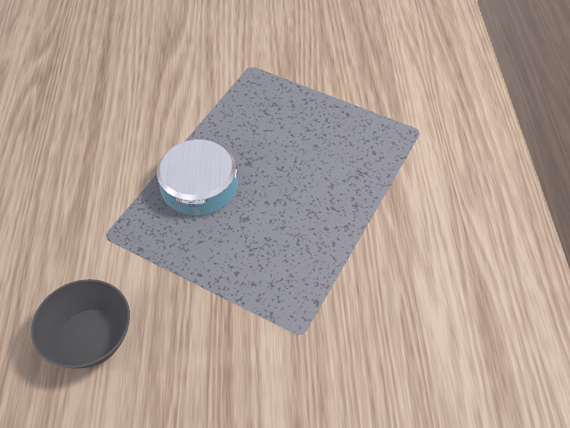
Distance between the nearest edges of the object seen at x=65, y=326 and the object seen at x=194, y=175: 11.7 centimetres
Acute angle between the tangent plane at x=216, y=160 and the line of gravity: 90°
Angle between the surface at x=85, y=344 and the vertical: 90°
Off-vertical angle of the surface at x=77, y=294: 23°
